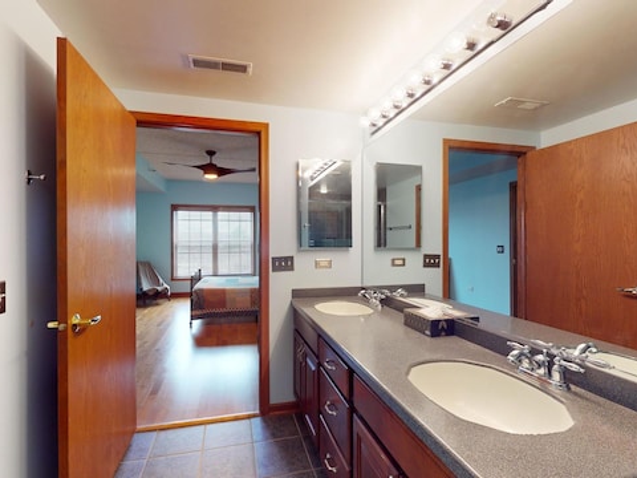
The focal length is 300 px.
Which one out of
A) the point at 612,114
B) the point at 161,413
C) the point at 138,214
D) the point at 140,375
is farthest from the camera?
the point at 138,214

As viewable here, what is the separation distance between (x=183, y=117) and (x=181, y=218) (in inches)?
194

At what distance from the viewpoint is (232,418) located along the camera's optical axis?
210cm

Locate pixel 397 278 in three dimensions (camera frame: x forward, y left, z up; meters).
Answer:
(2.10, -0.53, -0.27)

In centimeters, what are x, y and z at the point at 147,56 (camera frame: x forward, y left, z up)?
(157, 92, 98)

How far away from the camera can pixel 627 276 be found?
2.97ft

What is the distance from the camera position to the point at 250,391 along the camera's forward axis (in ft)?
8.15

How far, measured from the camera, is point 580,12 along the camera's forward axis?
101 centimetres

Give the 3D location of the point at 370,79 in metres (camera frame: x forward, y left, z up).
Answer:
(1.86, -0.31, 0.98)

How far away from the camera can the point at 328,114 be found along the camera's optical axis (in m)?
2.30

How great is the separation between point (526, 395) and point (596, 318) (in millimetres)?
328

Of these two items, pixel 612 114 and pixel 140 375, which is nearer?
pixel 612 114

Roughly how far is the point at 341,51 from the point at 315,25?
0.24 m

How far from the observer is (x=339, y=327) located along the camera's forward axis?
1.50m

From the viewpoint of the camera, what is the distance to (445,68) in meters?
1.55

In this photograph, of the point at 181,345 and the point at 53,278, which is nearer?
the point at 53,278

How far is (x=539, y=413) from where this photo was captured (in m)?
0.90

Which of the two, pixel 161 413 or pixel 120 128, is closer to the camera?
pixel 120 128

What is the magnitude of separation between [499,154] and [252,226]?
5.95 metres

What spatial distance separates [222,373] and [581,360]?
272cm

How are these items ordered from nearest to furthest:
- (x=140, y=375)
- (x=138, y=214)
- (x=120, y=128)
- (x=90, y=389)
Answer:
(x=90, y=389) < (x=120, y=128) < (x=140, y=375) < (x=138, y=214)

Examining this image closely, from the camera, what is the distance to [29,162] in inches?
47.1

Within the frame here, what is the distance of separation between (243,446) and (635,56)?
240 centimetres
